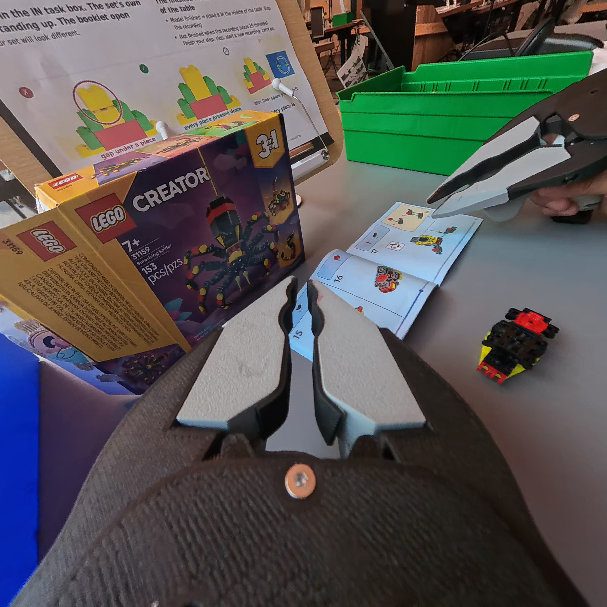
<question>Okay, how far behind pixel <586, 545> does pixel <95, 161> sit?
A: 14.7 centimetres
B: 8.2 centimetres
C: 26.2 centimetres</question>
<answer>B</answer>
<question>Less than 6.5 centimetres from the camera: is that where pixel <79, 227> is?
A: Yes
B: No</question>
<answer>B</answer>
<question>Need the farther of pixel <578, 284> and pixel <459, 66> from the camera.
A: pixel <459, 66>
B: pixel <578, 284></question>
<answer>A</answer>
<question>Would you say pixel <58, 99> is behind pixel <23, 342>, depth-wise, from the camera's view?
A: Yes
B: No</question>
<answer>A</answer>
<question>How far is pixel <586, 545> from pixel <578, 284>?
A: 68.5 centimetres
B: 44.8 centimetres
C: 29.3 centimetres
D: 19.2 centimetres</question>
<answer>D</answer>
